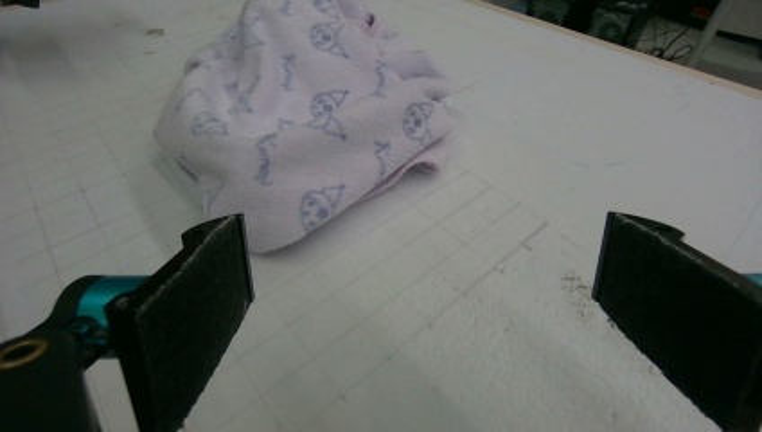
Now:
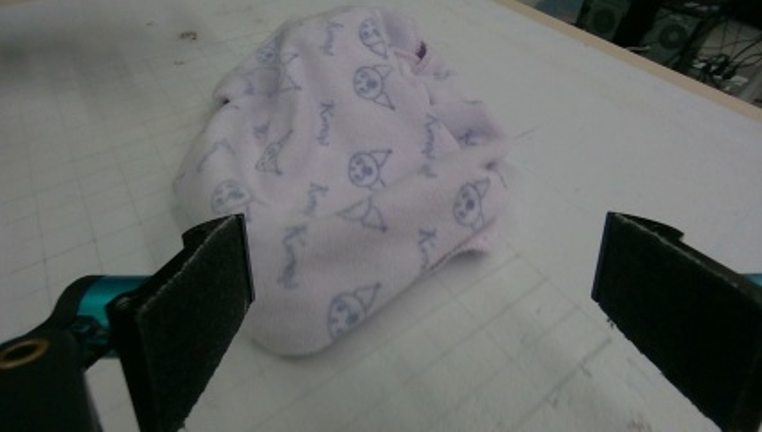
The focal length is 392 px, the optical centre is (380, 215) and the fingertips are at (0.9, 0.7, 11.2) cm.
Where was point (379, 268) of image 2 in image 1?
[343, 171]
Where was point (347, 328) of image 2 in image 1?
[318, 222]
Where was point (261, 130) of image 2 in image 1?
[231, 87]
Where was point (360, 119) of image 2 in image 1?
[318, 67]
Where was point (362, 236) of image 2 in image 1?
[324, 142]
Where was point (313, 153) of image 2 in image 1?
[279, 97]
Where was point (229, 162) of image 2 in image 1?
[204, 104]
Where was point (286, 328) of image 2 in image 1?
[265, 221]
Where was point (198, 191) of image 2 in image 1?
[179, 126]
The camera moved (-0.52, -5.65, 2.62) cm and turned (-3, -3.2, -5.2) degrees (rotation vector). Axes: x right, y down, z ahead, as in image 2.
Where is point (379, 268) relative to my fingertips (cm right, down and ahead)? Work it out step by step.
In image 1: (343, 171)
Lens distortion: small
Without the rotation = (343, 171) rotated by (3, 3.2, 5.2) degrees = (370, 148)
Disparity in y = 148 − 268 = -120 px
Pixels from centre = 148 − 215 = -67 px
Depth = (focal length × move down − pixels from centre × move ahead) ÷ disparity = (392 × (-5.65) − (-67) × 2.62) ÷ (-120) = (-2214.8 − (-175.54)) ÷ (-120) = -2039.26 ÷ (-120) = 17.0 cm
Right of the camera = (x − centre x) × depth ÷ focal length = (379 − 380) × 17.0 ÷ 392 = 0.0 cm
Down from the camera = (y − centre y) × depth ÷ focal length = (268 − 215) × 17.0 ÷ 392 = 2.3 cm
Offset = (right, down, depth) − fingertips = (0.0, 2.3, 17.0) − (0.9, 0.7, 11.2) = (-0.9, 1.6, 5.8) cm
Between the fingers? no
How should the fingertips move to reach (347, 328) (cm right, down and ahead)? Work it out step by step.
In image 1: (318, 222)
Lens distortion: small
Without the rotation = (318, 222) rotated by (3, 3.2, 5.2) degrees = (341, 197)
Disparity in y = 197 − 328 = -131 px
Pixels from centre = 197 − 215 = -18 px
Depth = (focal length × move down − pixels from centre × move ahead) ÷ disparity = (392 × (-5.65) − (-18) × 2.62) ÷ (-131) = (-2214.8 − (-47.16)) ÷ (-131) = -2167.64 ÷ (-131) = 16.5 cm
Right of the camera = (x − centre x) × depth ÷ focal length = (347 − 380) × 16.5 ÷ 392 = -1.4 cm
Down from the camera = (y − centre y) × depth ÷ focal length = (328 − 215) × 16.5 ÷ 392 = 4.8 cm
Offset = (right, down, depth) − fingertips = (-1.4, 4.8, 16.5) − (0.9, 0.7, 11.2) = (-2.3, 4.1, 5.3) cm
Between the fingers? no
